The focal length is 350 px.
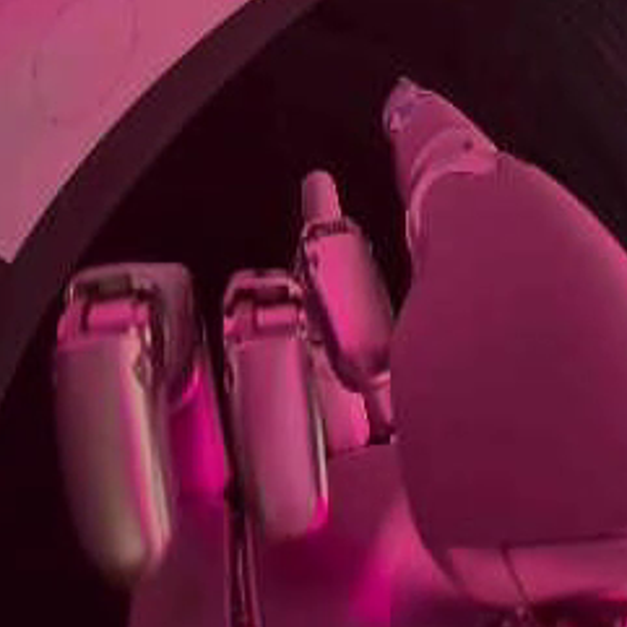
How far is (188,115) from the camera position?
0.288 meters

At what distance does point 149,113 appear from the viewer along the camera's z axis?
0.237 metres

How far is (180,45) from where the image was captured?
0.206 metres

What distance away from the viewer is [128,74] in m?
0.183

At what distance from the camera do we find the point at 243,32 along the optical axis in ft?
0.903

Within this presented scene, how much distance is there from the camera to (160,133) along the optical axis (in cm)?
26.7

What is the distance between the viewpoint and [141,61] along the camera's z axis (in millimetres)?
185

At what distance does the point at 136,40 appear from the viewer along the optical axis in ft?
0.556
